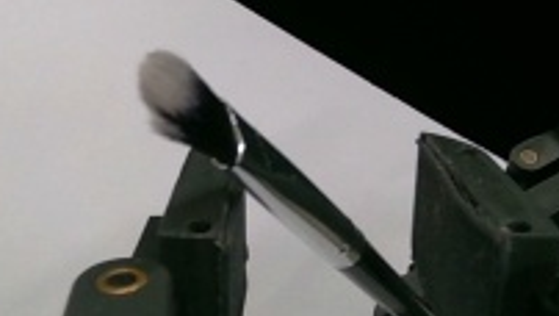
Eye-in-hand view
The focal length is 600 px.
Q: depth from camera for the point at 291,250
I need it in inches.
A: 12.2 in
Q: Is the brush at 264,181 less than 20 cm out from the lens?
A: yes
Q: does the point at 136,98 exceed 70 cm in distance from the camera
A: no
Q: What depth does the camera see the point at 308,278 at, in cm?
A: 29.8 cm
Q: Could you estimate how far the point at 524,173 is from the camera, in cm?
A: 17.8 cm
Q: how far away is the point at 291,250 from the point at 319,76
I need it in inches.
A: 8.3 in
